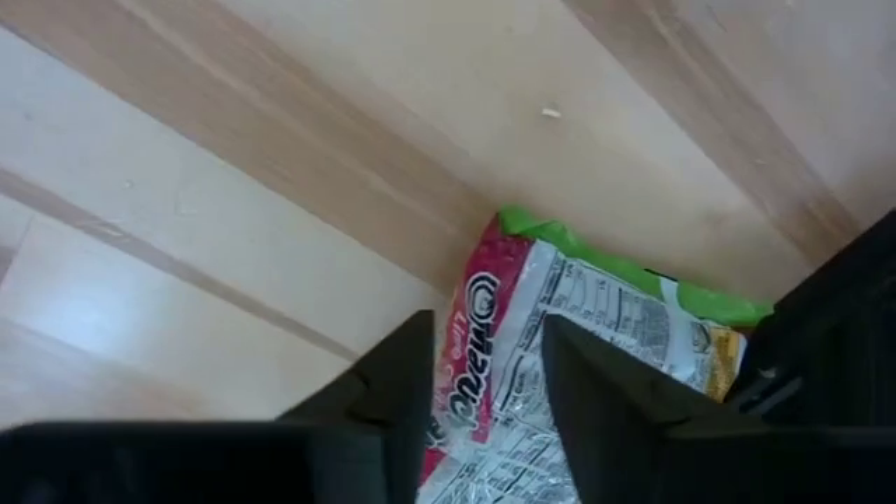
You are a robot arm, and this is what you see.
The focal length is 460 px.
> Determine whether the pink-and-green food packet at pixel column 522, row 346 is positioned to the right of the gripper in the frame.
yes
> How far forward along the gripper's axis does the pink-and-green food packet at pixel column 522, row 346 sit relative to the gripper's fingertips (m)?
0.016
